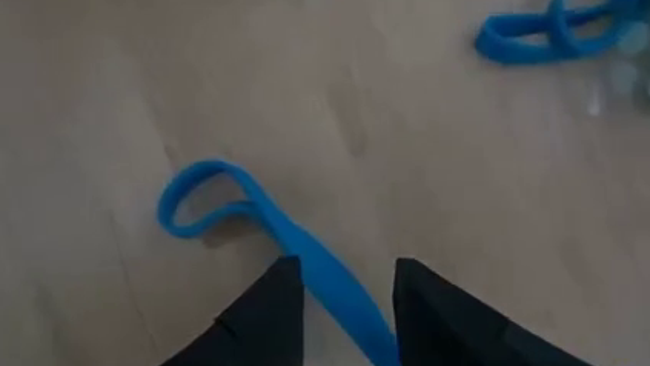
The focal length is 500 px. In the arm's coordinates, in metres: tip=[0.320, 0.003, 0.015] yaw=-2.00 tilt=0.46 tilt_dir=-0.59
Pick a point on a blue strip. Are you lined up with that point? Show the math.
Blue strip: pixel (331, 282)
Spot straight below the gripper: (336, 277)
Gap right in the image ≈ -0.001 m
Gap up in the image ≈ -0.002 m
Image right, in the arm's axes = (cos(yaw), sin(yaw)) = (cos(-2.00), sin(-2.00)) = (-0.416, -0.909)
Image up, in the arm's axes = (-sin(yaw), cos(yaw)) = (0.909, -0.416)
Move = gap right · image right + gap up · image up = -0.001 · (-0.416, -0.909) + (-0.002) · (0.909, -0.416) = (-0.001, 0.002) m
Target = tip + move = (0.320, 0.003) + (-0.001, 0.002) = (0.319, 0.005) m
Length of the move = √((-0.001)² + 0.002²) = 0.002 m
Lined up (within 0.02 m)? 0.002 < 0.02, so yes
